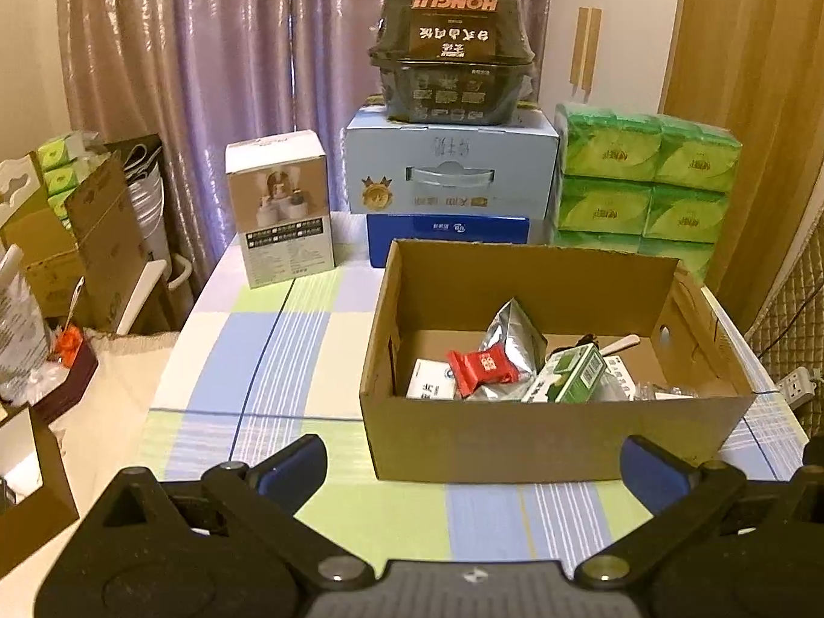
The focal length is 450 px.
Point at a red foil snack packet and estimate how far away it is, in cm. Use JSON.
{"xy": [483, 367], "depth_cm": 42.8}
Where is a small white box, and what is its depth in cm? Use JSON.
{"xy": [274, 176], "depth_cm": 50.9}
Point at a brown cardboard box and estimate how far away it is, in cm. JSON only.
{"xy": [442, 294], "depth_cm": 51.7}
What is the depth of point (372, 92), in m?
1.33
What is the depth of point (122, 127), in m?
1.21
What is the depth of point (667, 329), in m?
0.52
